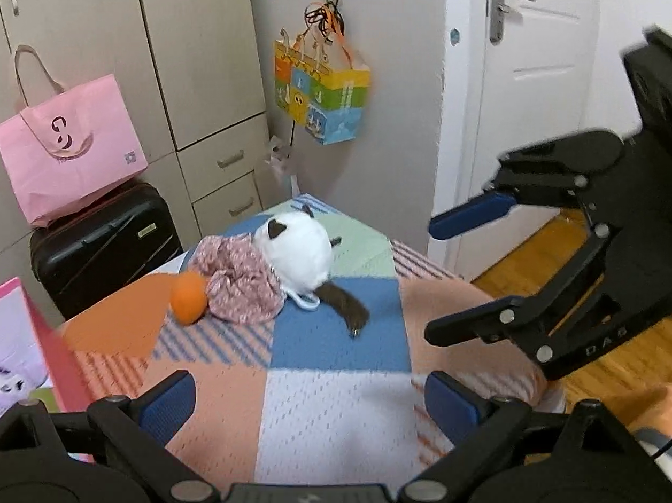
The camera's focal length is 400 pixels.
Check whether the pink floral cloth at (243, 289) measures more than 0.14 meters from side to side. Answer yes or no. No.
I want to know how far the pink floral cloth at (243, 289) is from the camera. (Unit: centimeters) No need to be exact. 37 centimeters.
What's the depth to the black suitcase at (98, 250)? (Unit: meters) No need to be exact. 0.78 meters.
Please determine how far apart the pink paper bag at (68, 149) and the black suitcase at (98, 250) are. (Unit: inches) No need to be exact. 9 inches.
